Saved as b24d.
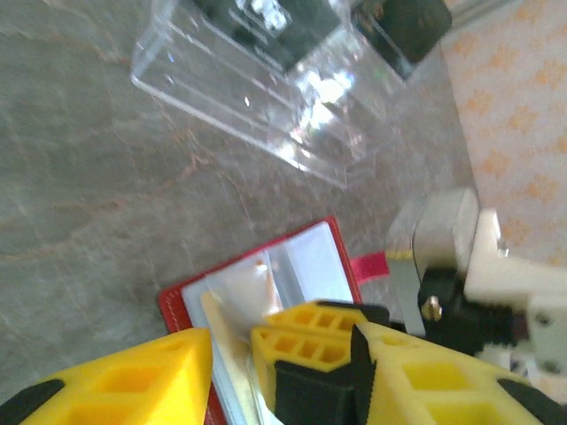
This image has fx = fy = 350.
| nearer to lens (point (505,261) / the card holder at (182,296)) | Point (505,261). |
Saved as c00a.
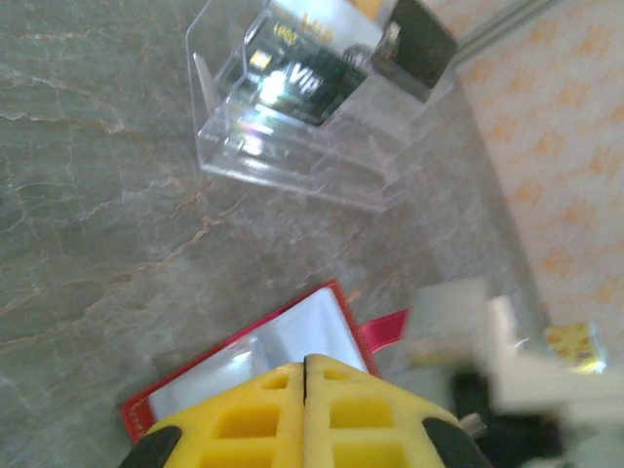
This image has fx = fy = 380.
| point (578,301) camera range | 67.0 cm. |
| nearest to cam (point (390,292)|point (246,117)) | Point (246,117). |
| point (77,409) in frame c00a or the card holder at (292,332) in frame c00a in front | Point (77,409) in frame c00a. |
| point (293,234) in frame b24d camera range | 24.9 cm. |
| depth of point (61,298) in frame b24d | 13.8 cm. |
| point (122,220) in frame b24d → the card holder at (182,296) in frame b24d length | 4.7 cm. |
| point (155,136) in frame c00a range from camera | 21.3 cm. |
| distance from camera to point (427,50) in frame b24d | 27.4 cm. |
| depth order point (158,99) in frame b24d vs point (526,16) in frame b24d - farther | Point (526,16) in frame b24d. |
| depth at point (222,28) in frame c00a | 28.8 cm. |
